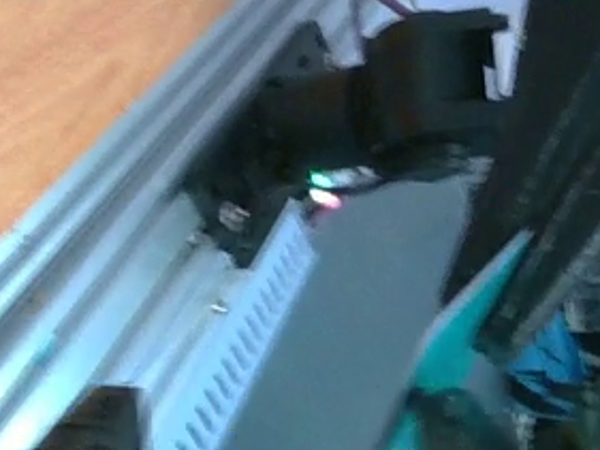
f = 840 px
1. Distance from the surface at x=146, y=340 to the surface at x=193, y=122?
12 cm
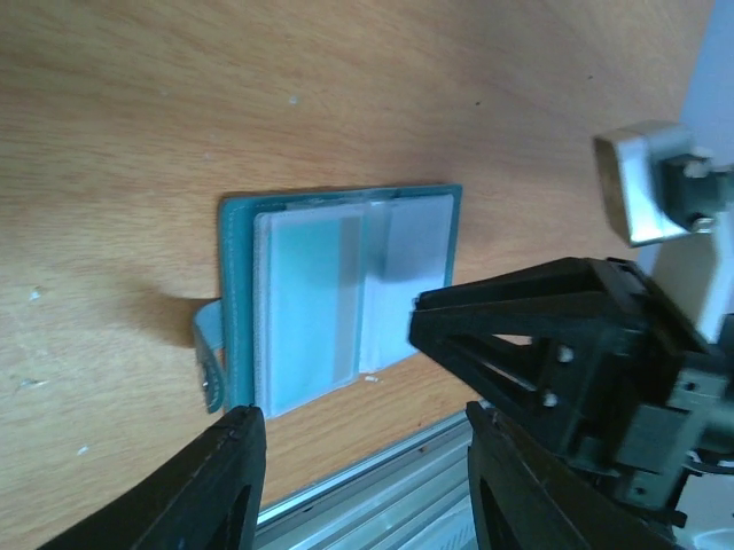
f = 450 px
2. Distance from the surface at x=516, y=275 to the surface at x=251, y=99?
14 cm
